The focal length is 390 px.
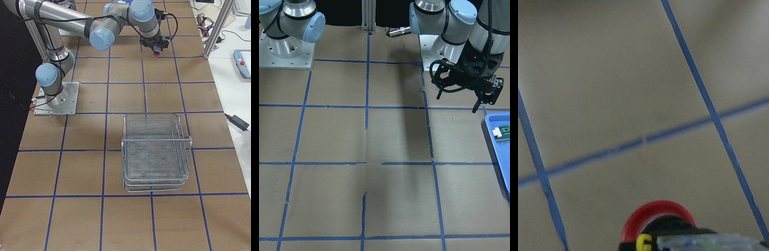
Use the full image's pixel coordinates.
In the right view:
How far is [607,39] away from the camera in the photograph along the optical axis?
54.8 cm

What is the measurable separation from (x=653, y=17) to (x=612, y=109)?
0.16m

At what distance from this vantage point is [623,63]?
1.775ft

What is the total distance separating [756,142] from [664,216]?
1.217 ft

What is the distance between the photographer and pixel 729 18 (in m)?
0.59

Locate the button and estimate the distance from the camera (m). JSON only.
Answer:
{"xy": [657, 208], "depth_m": 0.207}

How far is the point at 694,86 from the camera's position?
0.55 m

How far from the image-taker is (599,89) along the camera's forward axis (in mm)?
524

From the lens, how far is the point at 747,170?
525 mm

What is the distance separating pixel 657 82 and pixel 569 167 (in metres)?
0.17

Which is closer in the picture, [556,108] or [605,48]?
[556,108]

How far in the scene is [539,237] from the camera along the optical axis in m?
0.46

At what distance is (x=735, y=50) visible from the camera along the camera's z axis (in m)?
0.58

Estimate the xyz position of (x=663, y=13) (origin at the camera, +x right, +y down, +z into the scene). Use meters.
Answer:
(0.029, -0.165, 0.576)

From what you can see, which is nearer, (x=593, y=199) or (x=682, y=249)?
(x=682, y=249)

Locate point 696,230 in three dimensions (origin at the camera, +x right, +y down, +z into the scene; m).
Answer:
(0.023, 0.047, 0.173)

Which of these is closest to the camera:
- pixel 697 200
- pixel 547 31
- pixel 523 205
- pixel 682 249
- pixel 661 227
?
pixel 682 249

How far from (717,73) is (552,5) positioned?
0.25m
